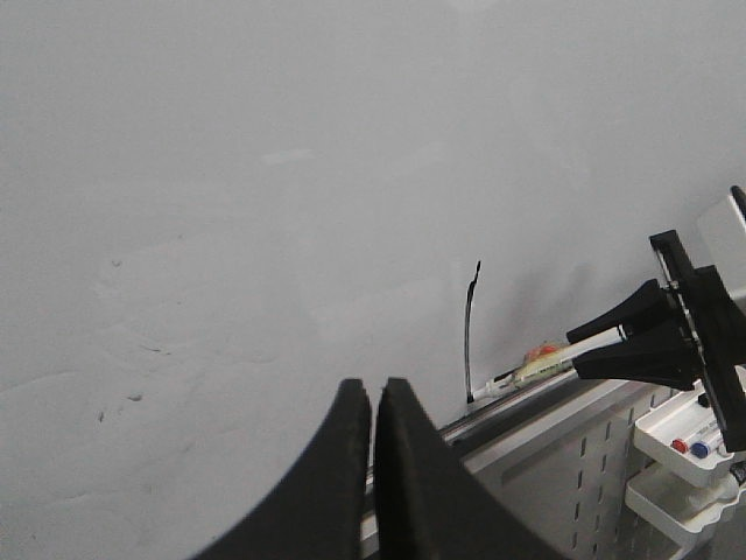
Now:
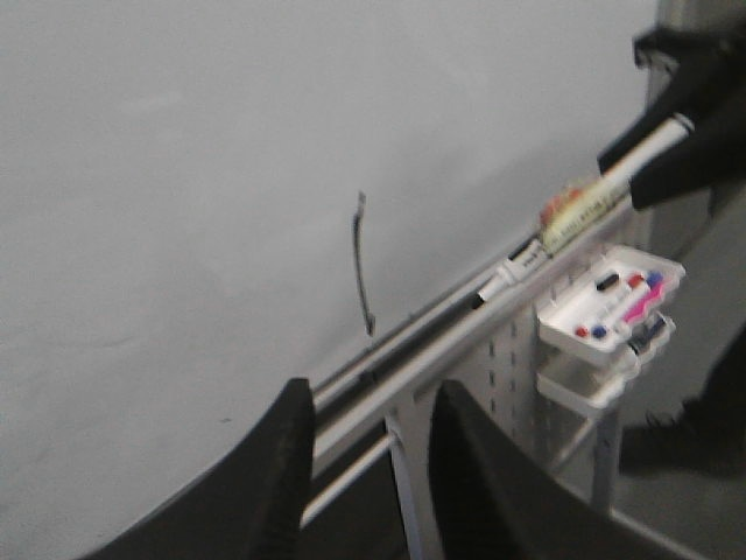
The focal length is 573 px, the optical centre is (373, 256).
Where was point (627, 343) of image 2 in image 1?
[729, 469]
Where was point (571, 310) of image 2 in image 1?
[670, 420]
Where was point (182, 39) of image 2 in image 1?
[361, 115]
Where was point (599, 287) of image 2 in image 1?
[702, 401]
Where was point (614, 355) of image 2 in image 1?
[714, 477]
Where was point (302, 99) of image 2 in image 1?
[445, 175]
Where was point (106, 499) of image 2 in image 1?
[222, 505]
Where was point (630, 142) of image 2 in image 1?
moved
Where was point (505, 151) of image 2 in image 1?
[619, 247]
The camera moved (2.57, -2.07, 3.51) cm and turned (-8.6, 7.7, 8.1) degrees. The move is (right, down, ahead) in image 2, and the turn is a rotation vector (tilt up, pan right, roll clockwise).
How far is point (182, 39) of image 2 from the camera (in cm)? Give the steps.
Match in image 1: (361, 115)
Lens distortion: small
Corrected for the turn = (361, 115) rotated by (8.6, -7.7, -8.1) degrees = (253, 26)
Shift in x = 253 - 182 = 71 px
Pixels from centre = 253 - 373 = -120 px
Depth = (focal length × move right - pixels from centre × move ahead) / shift = (573 × 2.57 - (-120) × 3.51) / 71 = (1472.61 - (-421.2)) / 71 = 1893.81 / 71 = 26.7 cm
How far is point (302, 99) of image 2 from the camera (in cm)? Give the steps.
Match in image 1: (445, 175)
Lens distortion: small
Corrected for the turn = (445, 175) rotated by (8.6, -7.7, -8.1) degrees = (350, 81)
Shift in x = 350 - 302 = 48 px
Pixels from centre = 350 - 373 = -23 px
Depth = (focal length × move right - pixels from centre × move ahead) / shift = (573 × 2.57 - (-23) × 3.51) / 48 = (1472.61 - (-80.73)) / 48 = 1553.34 / 48 = 32.4 cm
